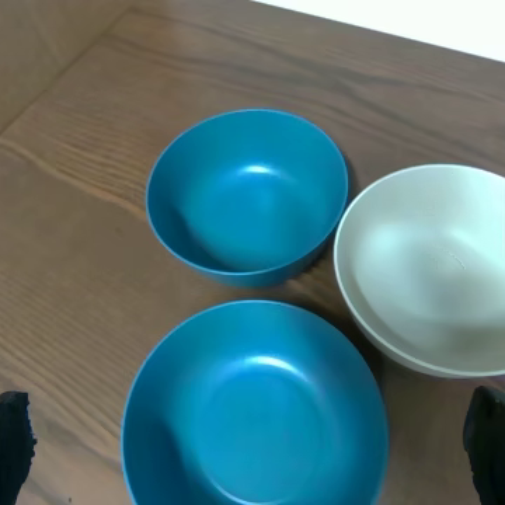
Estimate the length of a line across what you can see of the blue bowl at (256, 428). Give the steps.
Physical size ≈ 16.7 cm
Edge pixels: (128, 402), (380, 402)
Size in the image = 380 - 128 = 252 px
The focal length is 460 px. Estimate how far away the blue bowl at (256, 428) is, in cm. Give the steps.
Distance = focal length * physical size / size in the image = 460 * 16.7 / 252 = 30.5 cm
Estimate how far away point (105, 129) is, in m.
0.522
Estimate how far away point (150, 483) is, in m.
0.296
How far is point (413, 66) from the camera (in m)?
0.510
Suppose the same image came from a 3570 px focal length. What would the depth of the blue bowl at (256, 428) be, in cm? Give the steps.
Distance = focal length * physical size / size in the image = 3570 * 16.7 / 252 = 236.6 cm
